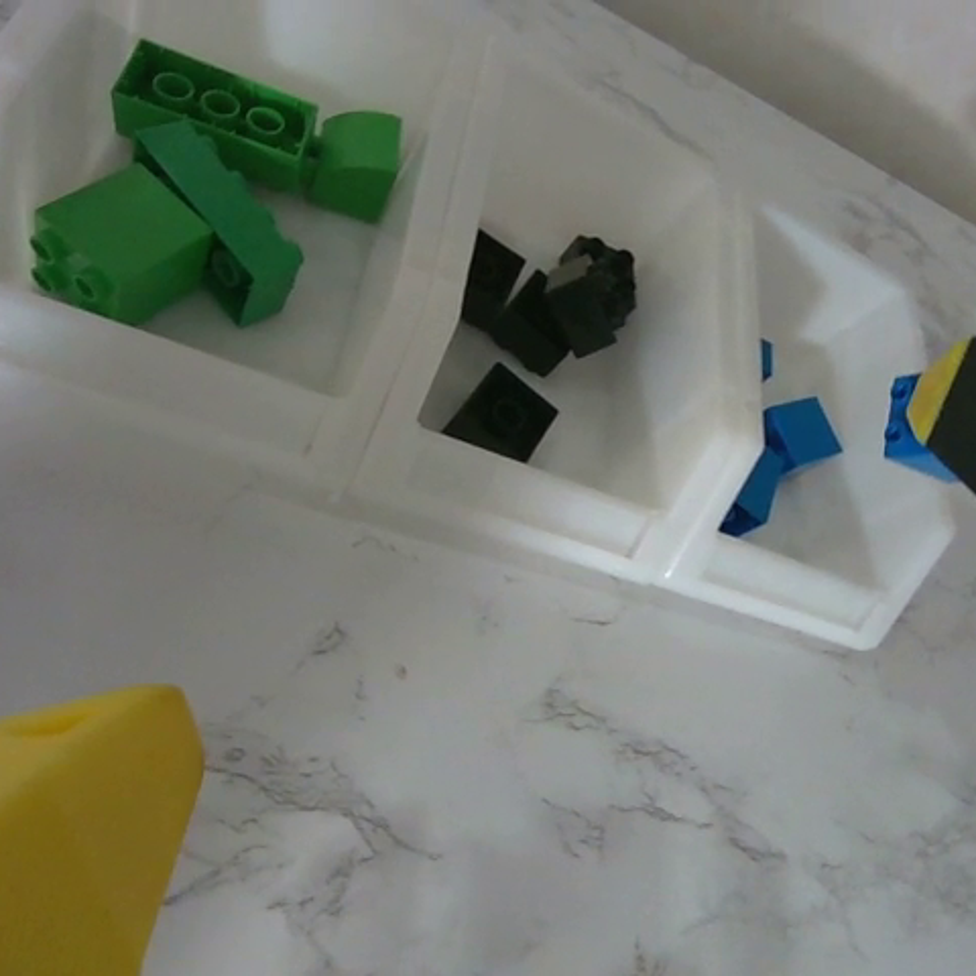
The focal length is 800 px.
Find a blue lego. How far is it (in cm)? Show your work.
Location: (802, 438)
Edges: (785, 403), (811, 462)
Apparent size = √((811 - 785)² + (462 - 403)²) = 64 px
Actual size ≈ 3.1 cm
Depth = focal length × actual size / apparent size = 800 × 3.1 / 64 = 38.8 cm
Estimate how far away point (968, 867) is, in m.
0.38
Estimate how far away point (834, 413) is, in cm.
41.6
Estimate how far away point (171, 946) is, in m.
0.21
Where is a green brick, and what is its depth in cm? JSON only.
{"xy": [118, 249], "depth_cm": 24.3}
